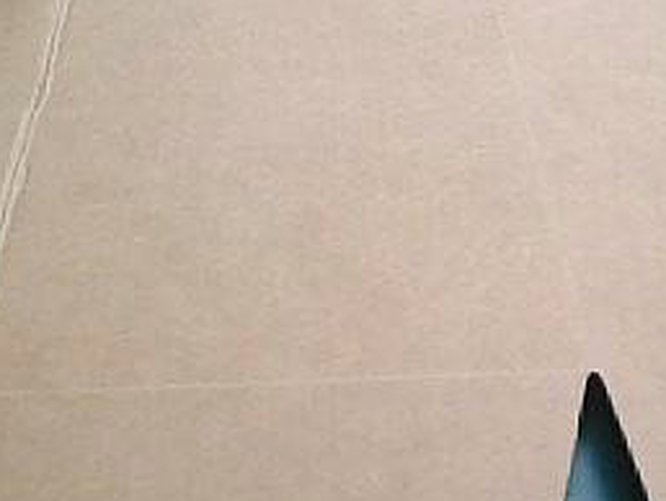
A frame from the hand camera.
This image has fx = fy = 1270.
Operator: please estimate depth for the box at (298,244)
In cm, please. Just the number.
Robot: 42.1
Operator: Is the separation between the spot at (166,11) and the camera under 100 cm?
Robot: Yes
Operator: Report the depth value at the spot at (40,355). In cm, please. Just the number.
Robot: 37.4
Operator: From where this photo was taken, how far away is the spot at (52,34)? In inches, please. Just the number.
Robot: 20.6
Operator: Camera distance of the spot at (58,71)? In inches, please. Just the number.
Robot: 19.8
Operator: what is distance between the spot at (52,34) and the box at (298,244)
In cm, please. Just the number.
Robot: 16.9
